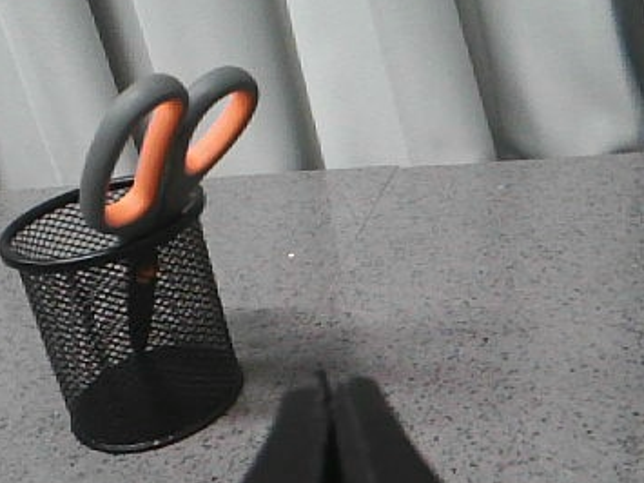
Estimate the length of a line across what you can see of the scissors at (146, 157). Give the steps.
Actual size ≈ 7.2 cm
Endpoints: (96, 227), (212, 69)
Size in pixels = sqrt((212 - 96)^2 + (227 - 69)^2) = 196 px
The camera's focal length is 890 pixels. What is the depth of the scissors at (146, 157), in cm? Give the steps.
Depth = focal length * actual size / size in pixels = 890 * 7.2 / 196 = 32.7 cm
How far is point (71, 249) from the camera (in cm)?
41.6
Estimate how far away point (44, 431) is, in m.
0.41
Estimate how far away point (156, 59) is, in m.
0.67
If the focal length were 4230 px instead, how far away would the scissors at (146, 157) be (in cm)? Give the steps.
Depth = focal length * actual size / size in pixels = 4230 * 7.2 / 196 = 155.4 cm
